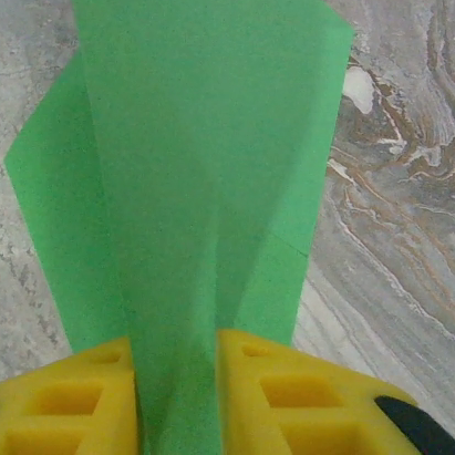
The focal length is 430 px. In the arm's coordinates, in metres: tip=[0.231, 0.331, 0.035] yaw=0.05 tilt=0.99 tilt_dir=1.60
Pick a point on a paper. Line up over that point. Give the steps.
Paper: pixel (198, 145)
Where the gripper would land: (182, 353)
Gap right in the image ≈ 0.006 m
Gap up in the image ≈ 0.052 m
Image right, in the arm's axes = (cos(yaw), sin(yaw)) = (cos(0.05), sin(0.05)) = (0.999, 0.050)
Image up, in the arm's axes = (-sin(yaw), cos(yaw)) = (-0.050, 0.999)
Move = gap right * image right + gap up * image up = 0.006 * (0.999, 0.050) + 0.052 * (-0.050, 0.999) = (0.003, 0.052) m
Target = tip + move = (0.231, 0.331) + (0.003, 0.052) = (0.234, 0.383) m
Length of the move = sqrt(0.003^2 + 0.052^2) = 0.052 m
Lined up already (within 0.02 m)? 0.052 >= 0.02, so no
